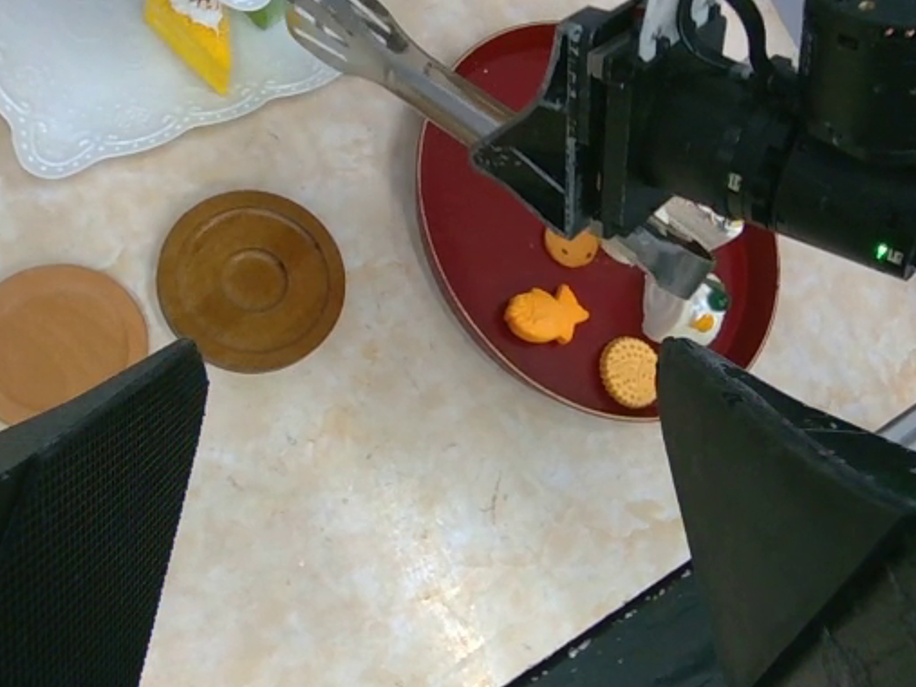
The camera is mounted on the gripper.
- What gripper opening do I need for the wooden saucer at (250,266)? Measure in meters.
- 0.11 m
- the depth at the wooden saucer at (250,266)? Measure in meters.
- 0.46 m
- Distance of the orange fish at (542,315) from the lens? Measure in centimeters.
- 51 cm
